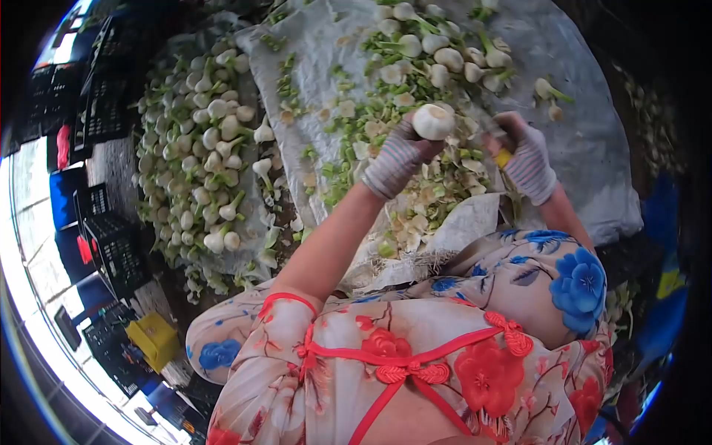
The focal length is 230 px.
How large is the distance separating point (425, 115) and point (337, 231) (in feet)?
0.587

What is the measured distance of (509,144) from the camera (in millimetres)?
199

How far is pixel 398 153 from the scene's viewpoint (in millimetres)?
256

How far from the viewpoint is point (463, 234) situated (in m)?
0.415

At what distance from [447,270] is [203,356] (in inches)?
17.71

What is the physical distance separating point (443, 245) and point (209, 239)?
61.4 centimetres

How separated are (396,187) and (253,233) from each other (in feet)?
1.634

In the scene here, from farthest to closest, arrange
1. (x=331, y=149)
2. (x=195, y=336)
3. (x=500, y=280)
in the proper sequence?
(x=331, y=149), (x=195, y=336), (x=500, y=280)

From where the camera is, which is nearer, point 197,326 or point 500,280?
point 500,280

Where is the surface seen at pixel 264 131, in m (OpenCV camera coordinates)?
(-0.203, -0.236, 0.497)

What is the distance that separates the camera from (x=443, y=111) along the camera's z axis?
23.4cm

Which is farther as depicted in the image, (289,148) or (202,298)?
(202,298)

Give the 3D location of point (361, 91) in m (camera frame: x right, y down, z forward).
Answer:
(0.034, -0.312, 0.455)

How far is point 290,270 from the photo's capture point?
288 millimetres

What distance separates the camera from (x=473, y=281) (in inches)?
9.75

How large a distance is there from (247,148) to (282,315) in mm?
497

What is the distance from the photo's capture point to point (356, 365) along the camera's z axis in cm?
16.3

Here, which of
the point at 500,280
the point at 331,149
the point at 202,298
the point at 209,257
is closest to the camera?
the point at 500,280

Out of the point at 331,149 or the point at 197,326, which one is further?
the point at 331,149

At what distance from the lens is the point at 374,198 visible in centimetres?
28.6

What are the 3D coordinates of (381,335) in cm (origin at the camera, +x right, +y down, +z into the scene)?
(3.3, 10.1, 19.5)

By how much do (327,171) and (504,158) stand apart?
0.387 metres

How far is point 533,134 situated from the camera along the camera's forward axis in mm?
171
